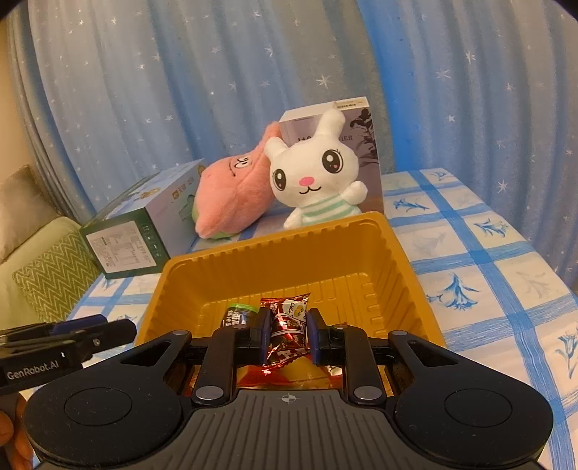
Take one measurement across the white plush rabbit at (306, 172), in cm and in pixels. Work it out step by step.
True size ≈ 12.1 cm
Edge pixels: (270, 184), (357, 157)
Size in the image = √((357 − 270)² + (184 − 157)²) = 91 px
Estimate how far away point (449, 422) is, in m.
0.041
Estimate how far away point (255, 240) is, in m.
0.308
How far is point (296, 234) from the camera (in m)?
0.298
